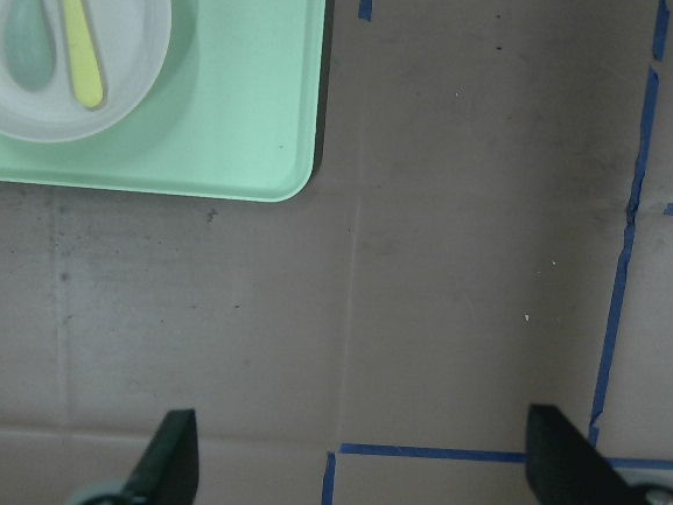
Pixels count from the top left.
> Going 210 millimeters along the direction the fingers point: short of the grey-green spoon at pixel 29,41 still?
yes
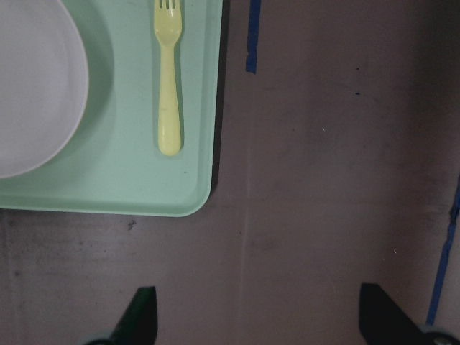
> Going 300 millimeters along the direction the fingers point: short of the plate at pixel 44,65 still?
no
